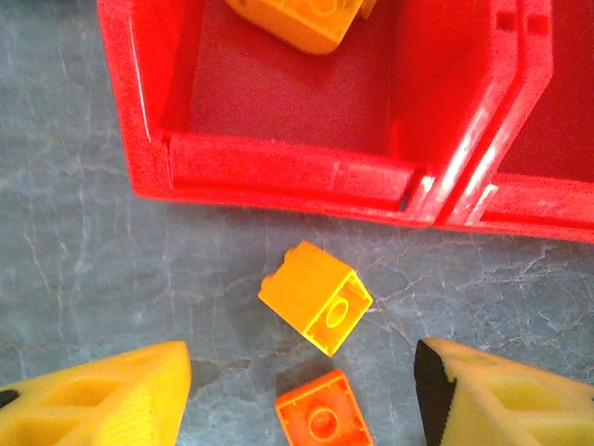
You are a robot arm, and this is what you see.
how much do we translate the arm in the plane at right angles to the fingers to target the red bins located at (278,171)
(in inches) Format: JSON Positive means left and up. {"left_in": 0.3, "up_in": 1.2}
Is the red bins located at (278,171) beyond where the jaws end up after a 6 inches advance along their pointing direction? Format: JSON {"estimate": false}
